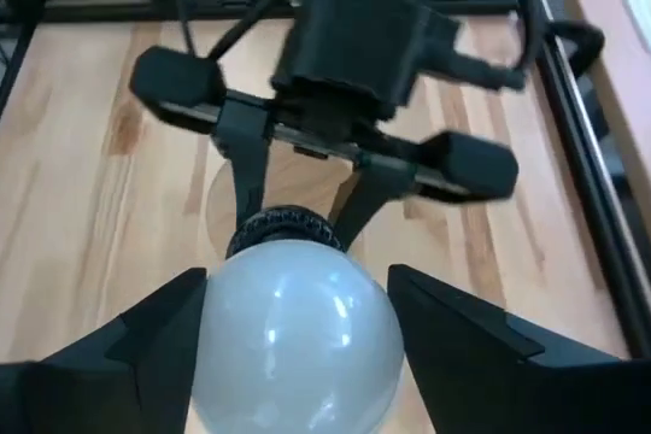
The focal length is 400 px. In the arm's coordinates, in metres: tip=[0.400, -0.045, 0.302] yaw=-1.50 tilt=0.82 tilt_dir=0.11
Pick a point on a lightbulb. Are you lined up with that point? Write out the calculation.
Lightbulb: pixel (293, 332)
Spot straight below the gripper: (311, 282)
Error right in the picture ≈ -0.005 m
Error up in the picture ≈ -0.016 m
Picture right, in the arm's axes = (cos(yaw), sin(yaw)) = (cos(-1.50), sin(-1.50)) = (0.071, -0.997)
Picture up, in the arm's axes = (-sin(yaw), cos(yaw)) = (0.997, 0.071)
Move = error right * picture right + error up * picture up = -0.005 * (0.071, -0.997) + (-0.016) * (0.997, 0.071) = (-0.016, 0.004) m
New position = tip + move = (0.400, -0.045) + (-0.016, 0.004) = (0.384, -0.041) m
Distance to move = sqrt((-0.016)^2 + 0.004^2) = 0.016 m
Lined up (within 0.02 m)? 0.016 < 0.02, so yes
